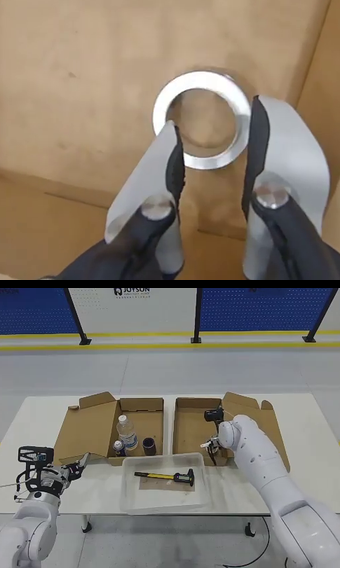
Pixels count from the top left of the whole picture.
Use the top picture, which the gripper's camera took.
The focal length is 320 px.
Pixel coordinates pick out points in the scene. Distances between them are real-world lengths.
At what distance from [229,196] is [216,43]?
0.279ft

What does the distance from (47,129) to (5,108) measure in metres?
0.026

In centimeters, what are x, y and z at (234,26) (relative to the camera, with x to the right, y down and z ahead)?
(3.1, -5.5, 14.8)

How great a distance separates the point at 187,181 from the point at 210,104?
4.7 cm

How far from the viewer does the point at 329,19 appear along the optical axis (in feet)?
0.433

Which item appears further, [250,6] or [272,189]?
[250,6]

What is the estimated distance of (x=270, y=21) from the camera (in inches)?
5.65

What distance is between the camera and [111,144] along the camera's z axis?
0.183 metres

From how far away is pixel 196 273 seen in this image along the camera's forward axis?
15.8cm

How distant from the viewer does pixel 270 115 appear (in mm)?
105

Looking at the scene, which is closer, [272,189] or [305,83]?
[272,189]

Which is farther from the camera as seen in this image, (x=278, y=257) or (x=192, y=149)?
(x=192, y=149)

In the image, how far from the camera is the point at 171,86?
0.511 feet

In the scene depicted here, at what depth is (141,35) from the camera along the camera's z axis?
0.520 ft

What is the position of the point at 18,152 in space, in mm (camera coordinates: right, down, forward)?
(-88, 7, 196)

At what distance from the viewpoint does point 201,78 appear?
0.492ft

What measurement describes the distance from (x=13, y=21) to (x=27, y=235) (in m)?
0.108
